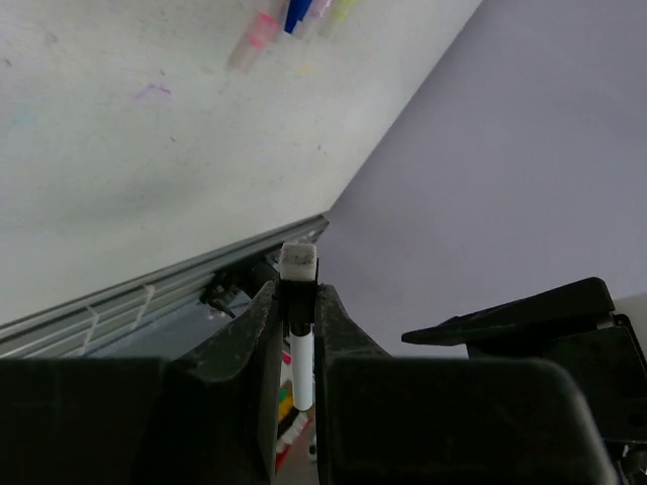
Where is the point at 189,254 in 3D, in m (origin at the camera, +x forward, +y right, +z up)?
(0.435, -0.139, -0.008)

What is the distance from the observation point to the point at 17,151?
0.627ft

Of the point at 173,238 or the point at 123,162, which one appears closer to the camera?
the point at 123,162

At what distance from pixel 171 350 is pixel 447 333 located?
51.7 cm

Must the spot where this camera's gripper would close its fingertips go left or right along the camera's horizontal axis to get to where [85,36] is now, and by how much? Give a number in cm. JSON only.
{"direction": "left", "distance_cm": 9.9}

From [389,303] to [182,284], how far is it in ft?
1.70

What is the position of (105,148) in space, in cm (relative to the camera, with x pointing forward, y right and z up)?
(23.4, -12.5, 5.8)

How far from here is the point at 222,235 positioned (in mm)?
476

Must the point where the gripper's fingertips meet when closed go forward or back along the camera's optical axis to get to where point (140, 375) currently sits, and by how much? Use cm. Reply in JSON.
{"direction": "back", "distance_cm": 11.5}

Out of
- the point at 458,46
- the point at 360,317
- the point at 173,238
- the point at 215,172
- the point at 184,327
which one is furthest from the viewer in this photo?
the point at 360,317

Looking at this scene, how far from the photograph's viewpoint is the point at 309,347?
165 mm

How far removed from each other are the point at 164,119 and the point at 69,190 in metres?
0.07

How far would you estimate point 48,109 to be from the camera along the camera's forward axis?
0.19m

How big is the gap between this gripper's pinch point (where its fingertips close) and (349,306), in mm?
789

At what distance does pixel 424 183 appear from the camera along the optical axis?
79.1 centimetres

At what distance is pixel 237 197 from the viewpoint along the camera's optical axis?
43.3 cm

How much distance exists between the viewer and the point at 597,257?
2.319 ft

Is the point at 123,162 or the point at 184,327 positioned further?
the point at 184,327

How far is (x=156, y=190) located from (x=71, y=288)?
3.97 inches

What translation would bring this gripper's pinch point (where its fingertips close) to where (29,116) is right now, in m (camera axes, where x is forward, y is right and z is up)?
(0.035, -0.129, 0.078)

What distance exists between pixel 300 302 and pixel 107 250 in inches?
8.95

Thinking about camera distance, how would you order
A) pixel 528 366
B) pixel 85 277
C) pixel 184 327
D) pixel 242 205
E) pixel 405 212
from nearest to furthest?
pixel 528 366 < pixel 85 277 < pixel 242 205 < pixel 184 327 < pixel 405 212

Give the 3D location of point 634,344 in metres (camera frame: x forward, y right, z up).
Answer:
(0.221, 0.179, -0.055)

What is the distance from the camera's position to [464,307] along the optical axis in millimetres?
820

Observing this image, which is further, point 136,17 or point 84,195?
point 84,195

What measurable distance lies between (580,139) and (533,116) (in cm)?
8.7

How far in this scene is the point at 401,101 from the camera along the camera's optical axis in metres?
0.69
